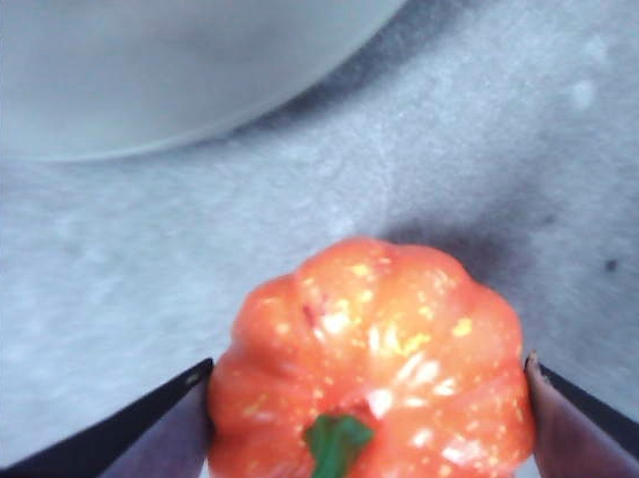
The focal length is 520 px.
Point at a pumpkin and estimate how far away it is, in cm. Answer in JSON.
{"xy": [372, 377], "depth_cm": 10.5}
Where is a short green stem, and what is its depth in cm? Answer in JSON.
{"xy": [320, 475], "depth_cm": 9.0}
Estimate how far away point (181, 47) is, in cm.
15.8
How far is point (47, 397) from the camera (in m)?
0.178
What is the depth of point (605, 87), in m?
0.167
